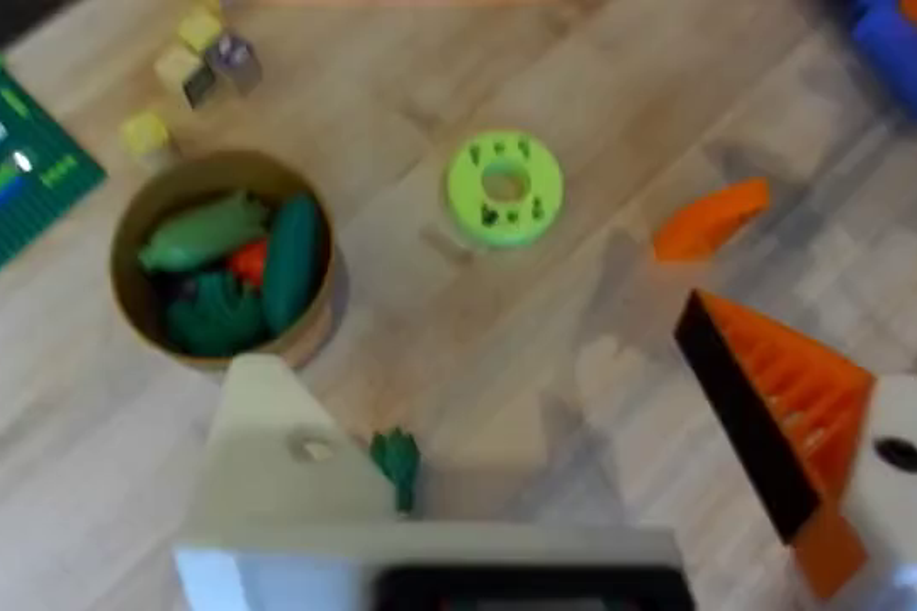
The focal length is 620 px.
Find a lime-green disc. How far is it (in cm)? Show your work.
Position in the image: (503, 170)
Endpoints: (447, 188), (562, 188)
Size in pixels = 562 − 447 = 115 px
True size ≈ 9.1 cm
Depth = focal length × true size / size in pixels = 620 × 9.1 / 115 = 49.1 cm
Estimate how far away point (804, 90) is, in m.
0.54
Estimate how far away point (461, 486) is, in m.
0.43
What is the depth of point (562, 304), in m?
0.47
